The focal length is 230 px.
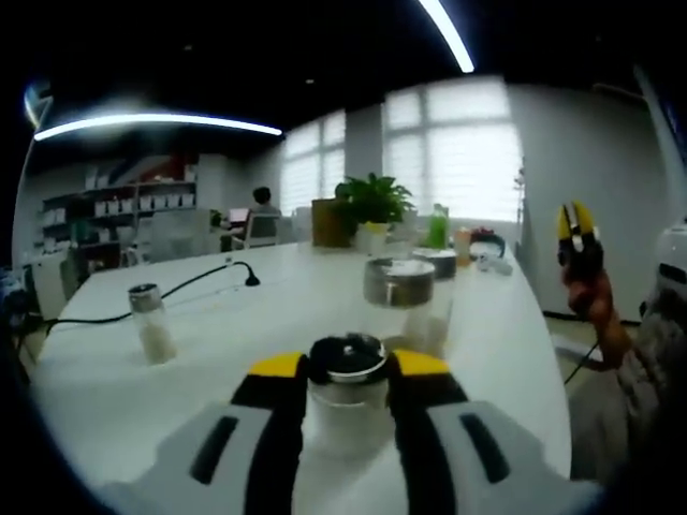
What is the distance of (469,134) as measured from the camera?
197.9 cm

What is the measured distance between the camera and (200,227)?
3.941 feet

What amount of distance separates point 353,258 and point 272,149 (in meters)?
4.608

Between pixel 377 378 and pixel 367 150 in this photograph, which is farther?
pixel 367 150

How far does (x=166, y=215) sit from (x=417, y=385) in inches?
61.37

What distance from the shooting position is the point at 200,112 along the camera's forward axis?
253.0 cm

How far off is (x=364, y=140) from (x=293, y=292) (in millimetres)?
2998

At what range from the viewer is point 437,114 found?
216.7 cm

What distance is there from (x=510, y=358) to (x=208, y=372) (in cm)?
35.2

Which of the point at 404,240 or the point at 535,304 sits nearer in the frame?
the point at 535,304

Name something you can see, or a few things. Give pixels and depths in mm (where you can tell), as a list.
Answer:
- potted plant (373, 209): 1003 mm
- black cable (186, 283)
- seasoning bottle (348, 392): 97 mm
- smaller shaker (152, 322)
- white table (268, 311): 363 mm

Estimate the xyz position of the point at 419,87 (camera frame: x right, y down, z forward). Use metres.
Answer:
(0.905, -2.171, 2.215)

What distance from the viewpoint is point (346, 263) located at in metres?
0.777

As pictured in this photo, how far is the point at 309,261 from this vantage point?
80.6cm

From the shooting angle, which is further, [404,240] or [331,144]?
[331,144]

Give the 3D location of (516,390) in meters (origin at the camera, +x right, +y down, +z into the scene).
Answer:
(0.170, 0.137, 0.148)

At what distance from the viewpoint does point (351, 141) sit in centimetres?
305.0

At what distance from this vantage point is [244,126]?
9.948 ft
